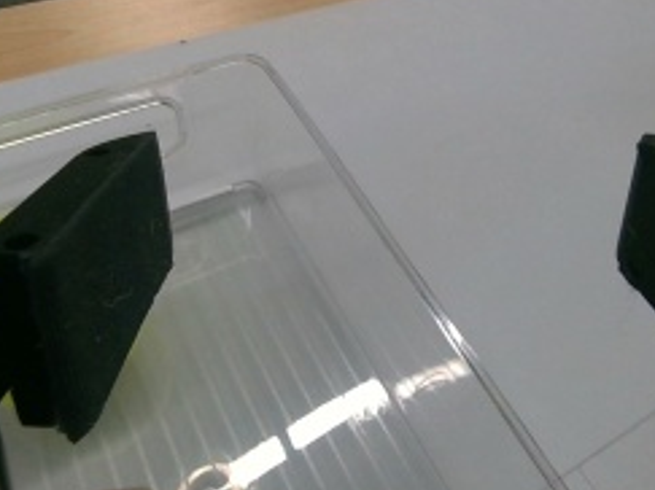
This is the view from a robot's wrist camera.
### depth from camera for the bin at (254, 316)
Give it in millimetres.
243

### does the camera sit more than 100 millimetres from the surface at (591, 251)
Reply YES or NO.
YES.

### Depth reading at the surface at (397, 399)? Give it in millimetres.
226

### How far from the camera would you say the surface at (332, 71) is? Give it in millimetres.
339

